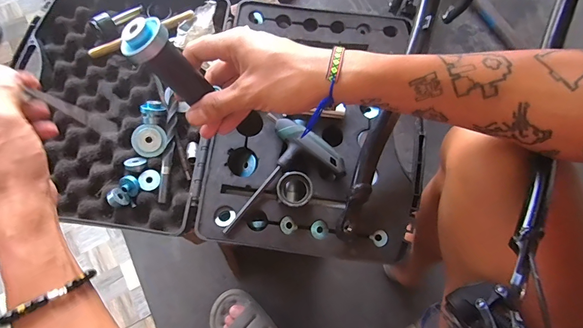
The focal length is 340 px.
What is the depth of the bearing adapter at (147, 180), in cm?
41.6
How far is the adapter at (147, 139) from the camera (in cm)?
42.7
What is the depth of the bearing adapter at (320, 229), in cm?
40.4
